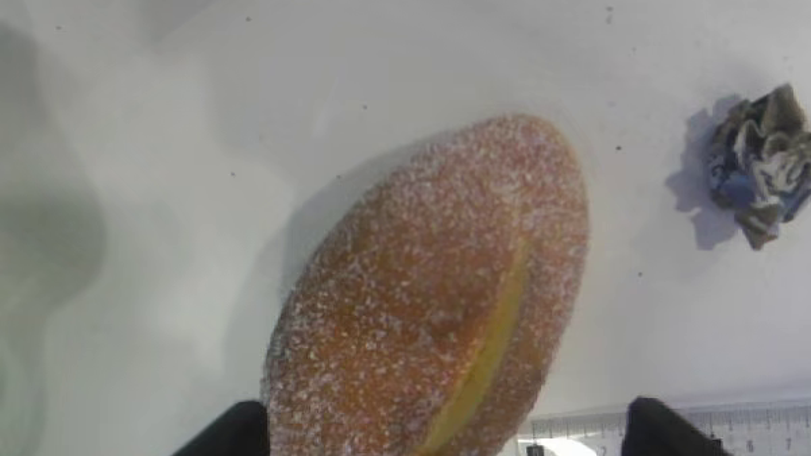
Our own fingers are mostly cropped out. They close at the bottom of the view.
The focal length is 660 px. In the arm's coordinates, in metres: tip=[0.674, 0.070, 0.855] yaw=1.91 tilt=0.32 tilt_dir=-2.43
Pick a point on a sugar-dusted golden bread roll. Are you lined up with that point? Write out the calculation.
Sugar-dusted golden bread roll: at (421, 327)
Spot straight below the gripper: (456, 410)
Gap right in the picture ≈ -0.007 m
Gap up in the picture ≈ 0.019 m
Picture right, in the arm's axes = (cos(yaw), sin(yaw)) = (cos(1.91), sin(1.91)) = (-0.333, 0.943)
Picture up, in the arm's axes = (-sin(yaw), cos(yaw)) = (-0.943, -0.333)
Move = gap right * picture right + gap up * picture up = -0.007 * (-0.333, 0.943) + 0.019 * (-0.943, -0.333) = (-0.016, -0.013) m
Target = tip + move = (0.674, 0.070) + (-0.016, -0.013) = (0.658, 0.057) m
Distance to move = sqrt((-0.016)^2 + (-0.013)^2) = 0.021 m
Lined up (within 0.02 m)? 0.021 >= 0.02, so no
